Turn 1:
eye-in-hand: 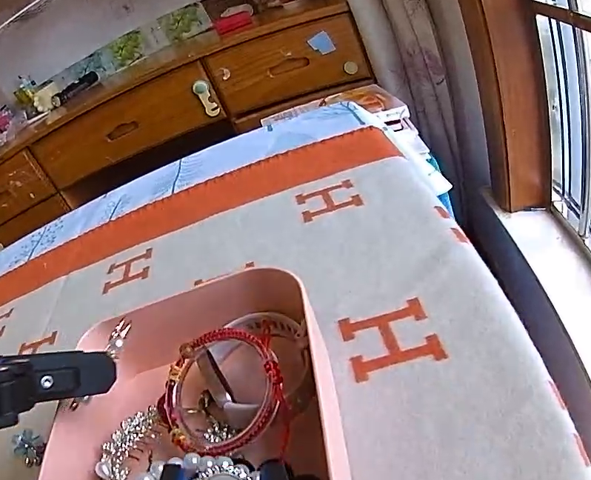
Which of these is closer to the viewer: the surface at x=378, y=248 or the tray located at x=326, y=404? tray located at x=326, y=404
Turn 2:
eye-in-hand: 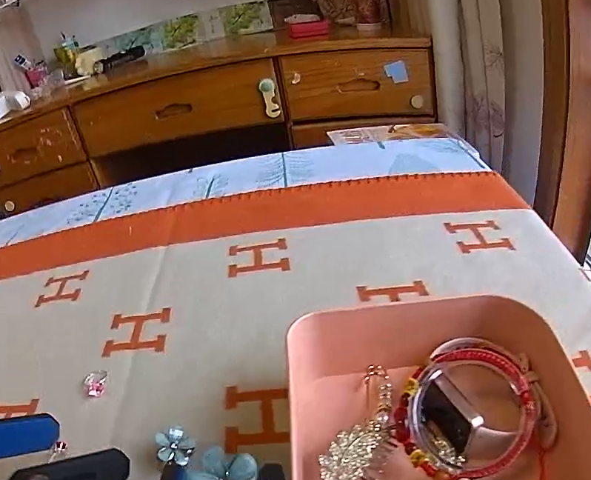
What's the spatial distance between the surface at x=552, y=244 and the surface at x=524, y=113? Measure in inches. 25.7
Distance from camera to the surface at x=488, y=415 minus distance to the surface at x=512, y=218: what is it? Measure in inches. -6.6
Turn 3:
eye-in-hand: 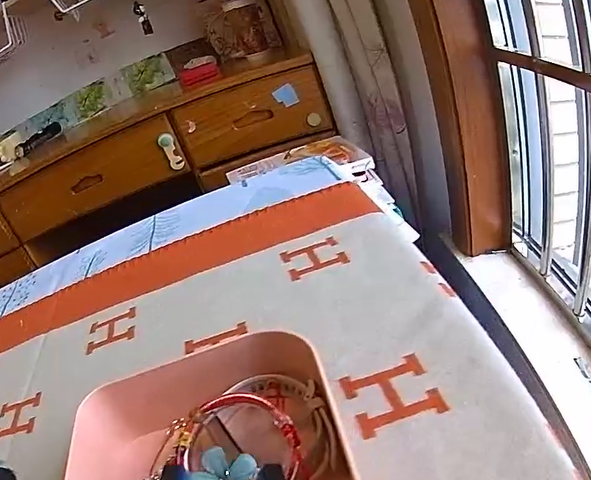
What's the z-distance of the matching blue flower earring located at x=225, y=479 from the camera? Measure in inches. 4.1
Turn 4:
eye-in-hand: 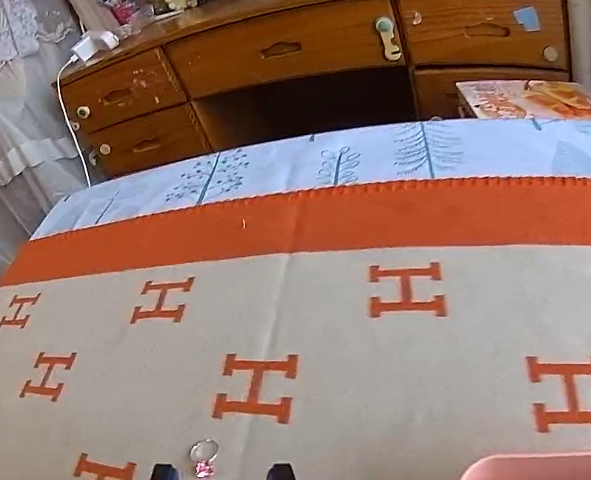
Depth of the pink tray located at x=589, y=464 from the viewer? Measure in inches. 5.1
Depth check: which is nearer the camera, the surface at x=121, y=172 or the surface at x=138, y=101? surface at x=138, y=101
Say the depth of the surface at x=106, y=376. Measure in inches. 10.9
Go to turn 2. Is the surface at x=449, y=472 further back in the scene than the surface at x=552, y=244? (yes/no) no
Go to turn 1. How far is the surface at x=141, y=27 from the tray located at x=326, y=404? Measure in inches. 60.3
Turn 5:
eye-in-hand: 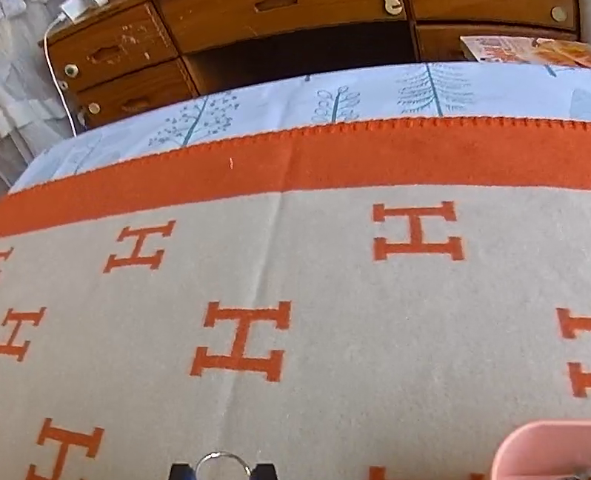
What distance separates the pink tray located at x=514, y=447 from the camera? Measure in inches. 4.3
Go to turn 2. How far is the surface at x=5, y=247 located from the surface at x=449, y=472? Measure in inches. 20.1
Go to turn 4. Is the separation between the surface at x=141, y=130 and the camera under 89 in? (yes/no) yes
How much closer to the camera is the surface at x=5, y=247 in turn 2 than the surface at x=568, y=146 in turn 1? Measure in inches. 11.1
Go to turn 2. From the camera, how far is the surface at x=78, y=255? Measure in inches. 15.7
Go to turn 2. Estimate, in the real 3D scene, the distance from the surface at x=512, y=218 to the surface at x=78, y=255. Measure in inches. 15.5
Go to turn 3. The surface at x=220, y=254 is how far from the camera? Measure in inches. 15.8
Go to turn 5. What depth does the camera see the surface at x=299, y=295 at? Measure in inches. 8.8
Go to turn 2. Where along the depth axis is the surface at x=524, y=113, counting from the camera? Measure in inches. 33.3
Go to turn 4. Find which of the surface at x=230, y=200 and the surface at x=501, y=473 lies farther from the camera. surface at x=230, y=200
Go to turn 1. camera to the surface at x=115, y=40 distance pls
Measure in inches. 54.0
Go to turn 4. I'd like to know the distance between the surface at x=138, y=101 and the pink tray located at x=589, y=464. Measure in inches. 43.5
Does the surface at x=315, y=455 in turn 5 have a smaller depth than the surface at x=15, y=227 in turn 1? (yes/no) yes
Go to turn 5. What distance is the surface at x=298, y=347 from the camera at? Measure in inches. 7.9
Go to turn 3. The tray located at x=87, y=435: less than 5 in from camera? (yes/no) no
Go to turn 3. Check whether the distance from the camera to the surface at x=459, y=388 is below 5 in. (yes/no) no
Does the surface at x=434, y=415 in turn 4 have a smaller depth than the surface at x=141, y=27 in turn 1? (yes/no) yes
